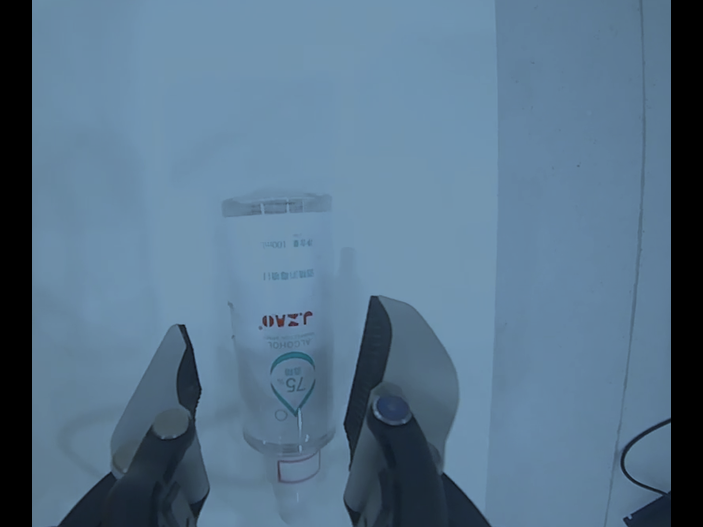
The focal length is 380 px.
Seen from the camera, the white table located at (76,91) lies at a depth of 151 millimetres.
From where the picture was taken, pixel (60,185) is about 157 millimetres away.
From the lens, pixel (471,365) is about 173 millimetres away.
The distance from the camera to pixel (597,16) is 807 millimetres.
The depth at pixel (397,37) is 153 millimetres.
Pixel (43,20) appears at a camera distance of 146 millimetres.
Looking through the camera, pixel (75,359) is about 171 millimetres away.
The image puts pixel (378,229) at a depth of 165 millimetres.
